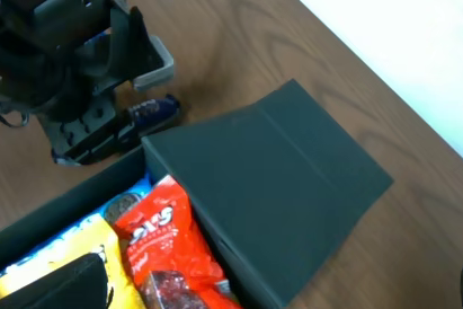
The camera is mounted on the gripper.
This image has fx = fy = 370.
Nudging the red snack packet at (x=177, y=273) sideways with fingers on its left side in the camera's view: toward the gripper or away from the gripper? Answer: toward the gripper
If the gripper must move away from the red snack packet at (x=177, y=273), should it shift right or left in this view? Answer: right
